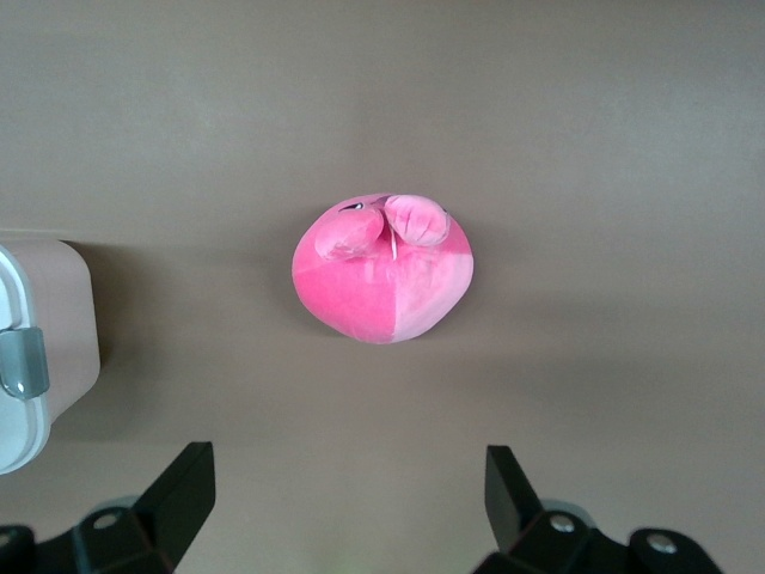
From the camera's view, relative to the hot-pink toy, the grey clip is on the left.
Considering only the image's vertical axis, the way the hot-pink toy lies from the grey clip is up.
